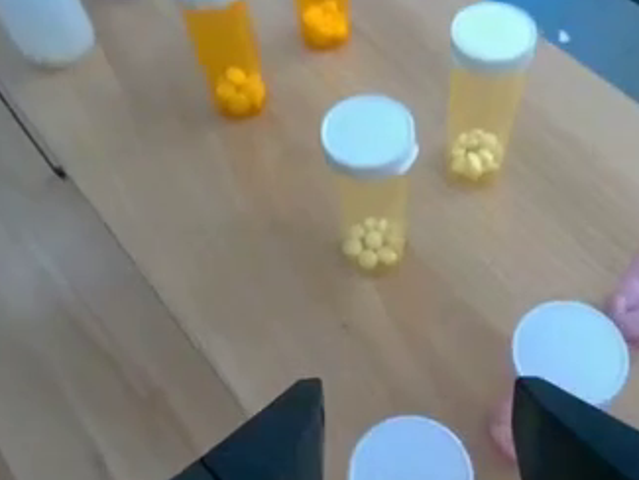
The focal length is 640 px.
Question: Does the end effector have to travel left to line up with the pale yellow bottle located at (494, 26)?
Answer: no

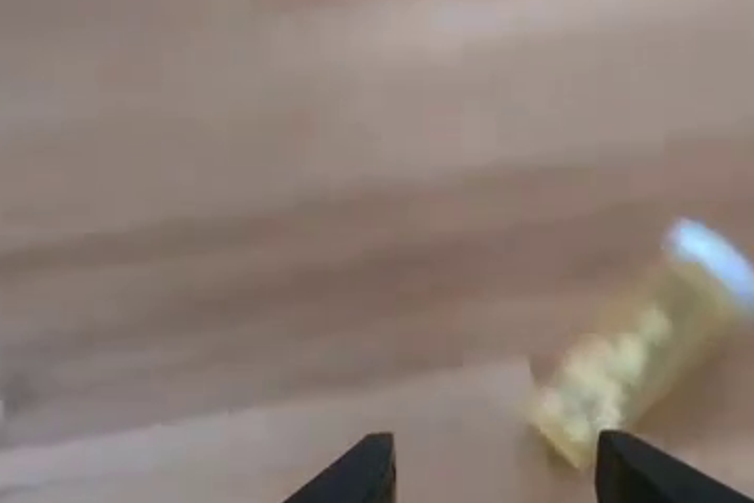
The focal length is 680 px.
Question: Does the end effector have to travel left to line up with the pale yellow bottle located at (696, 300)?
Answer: no

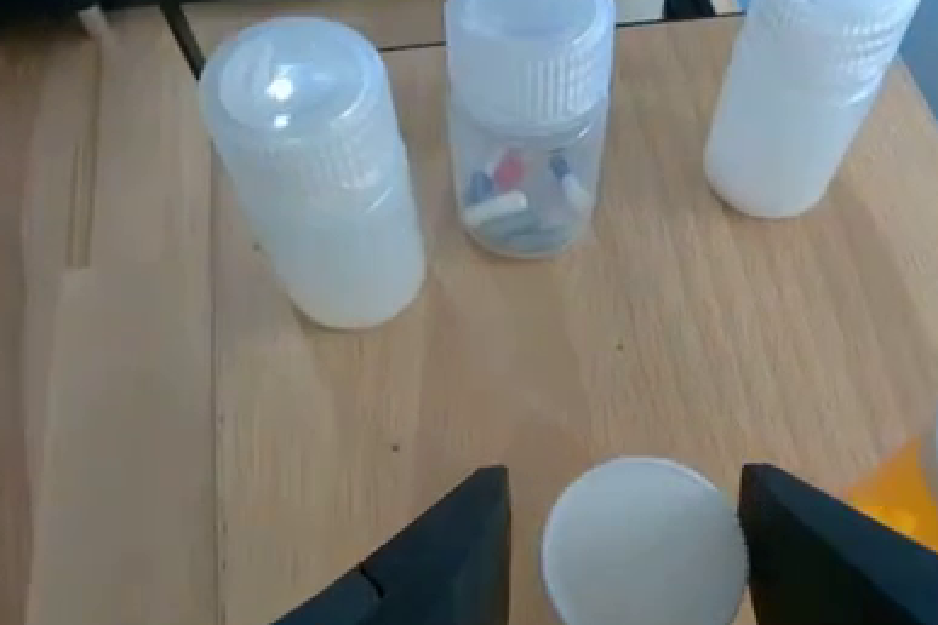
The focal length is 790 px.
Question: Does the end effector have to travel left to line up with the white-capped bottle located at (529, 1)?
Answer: yes

